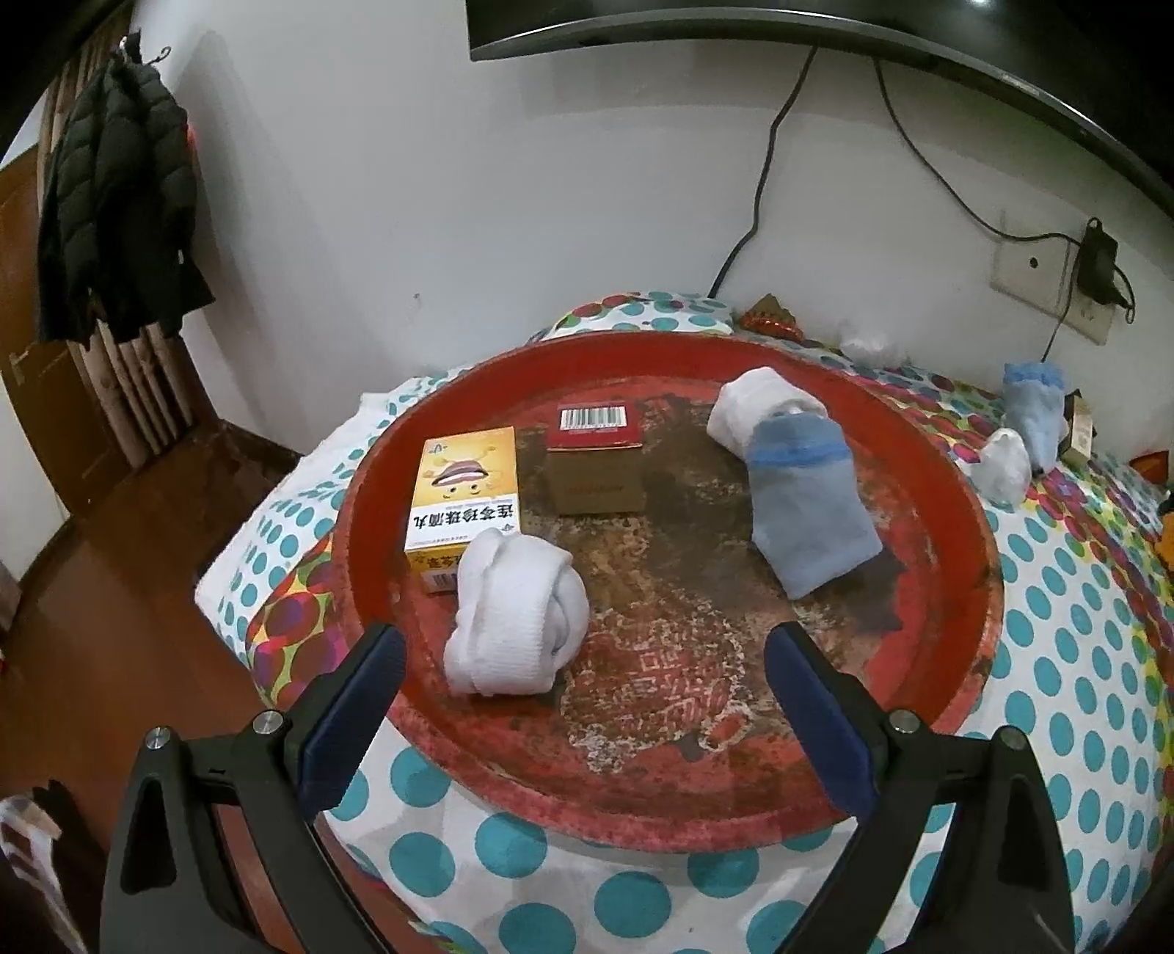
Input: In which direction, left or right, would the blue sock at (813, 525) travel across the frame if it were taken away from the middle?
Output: right
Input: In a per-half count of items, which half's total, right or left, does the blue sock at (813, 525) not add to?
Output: left
